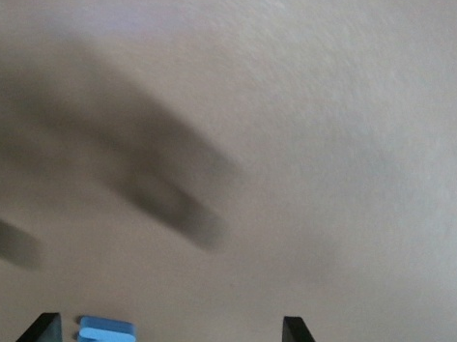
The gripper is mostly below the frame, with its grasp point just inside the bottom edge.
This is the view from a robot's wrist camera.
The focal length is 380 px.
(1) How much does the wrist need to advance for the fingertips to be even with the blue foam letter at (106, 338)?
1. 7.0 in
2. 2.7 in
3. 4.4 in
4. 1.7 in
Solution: 4
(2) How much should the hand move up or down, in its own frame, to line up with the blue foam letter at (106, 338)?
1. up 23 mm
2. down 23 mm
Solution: 2
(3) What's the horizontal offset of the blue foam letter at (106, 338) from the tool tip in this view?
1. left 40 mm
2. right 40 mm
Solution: 1
